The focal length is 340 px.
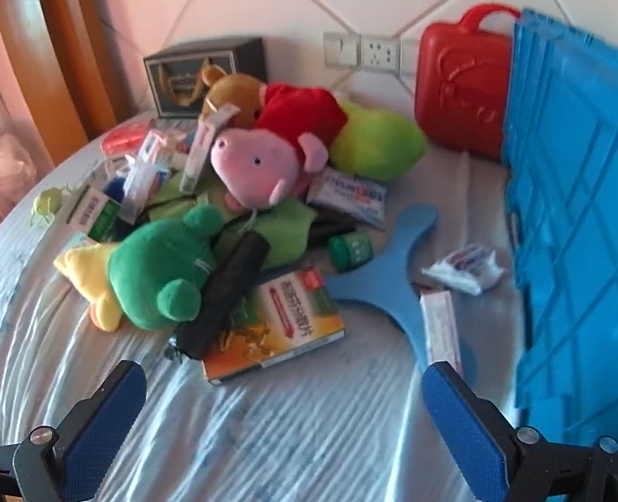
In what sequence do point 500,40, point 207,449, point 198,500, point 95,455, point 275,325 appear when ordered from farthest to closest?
point 500,40 > point 275,325 > point 207,449 > point 198,500 > point 95,455

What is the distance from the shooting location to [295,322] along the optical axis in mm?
307

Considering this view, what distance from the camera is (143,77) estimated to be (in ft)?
2.476

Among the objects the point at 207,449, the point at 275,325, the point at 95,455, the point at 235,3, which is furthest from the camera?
the point at 235,3

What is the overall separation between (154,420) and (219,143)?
11.18 inches

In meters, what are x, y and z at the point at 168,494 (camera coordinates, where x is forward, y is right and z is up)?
(0.211, -0.116, -0.207)

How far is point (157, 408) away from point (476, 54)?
62.6cm

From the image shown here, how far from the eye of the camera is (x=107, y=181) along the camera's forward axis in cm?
53.9

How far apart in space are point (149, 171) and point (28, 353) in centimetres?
28.9

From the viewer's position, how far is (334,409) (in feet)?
0.880

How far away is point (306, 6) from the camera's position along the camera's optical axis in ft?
1.814

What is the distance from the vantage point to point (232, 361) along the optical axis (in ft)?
0.939

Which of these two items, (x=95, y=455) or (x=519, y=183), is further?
(x=519, y=183)

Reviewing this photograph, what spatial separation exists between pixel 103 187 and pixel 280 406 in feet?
1.684

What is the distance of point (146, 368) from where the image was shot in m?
0.297

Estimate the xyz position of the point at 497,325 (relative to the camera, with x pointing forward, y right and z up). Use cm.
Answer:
(30.9, 20.0, -7.6)

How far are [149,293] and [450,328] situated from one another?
26.7 centimetres

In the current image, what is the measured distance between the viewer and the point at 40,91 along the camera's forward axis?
2.221 ft

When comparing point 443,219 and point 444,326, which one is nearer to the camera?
point 444,326

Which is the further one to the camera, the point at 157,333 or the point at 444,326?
the point at 157,333

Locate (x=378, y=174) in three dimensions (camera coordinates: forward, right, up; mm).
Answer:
(415, 89, 98)

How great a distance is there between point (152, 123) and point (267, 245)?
0.597m

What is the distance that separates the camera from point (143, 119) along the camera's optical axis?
0.759 metres
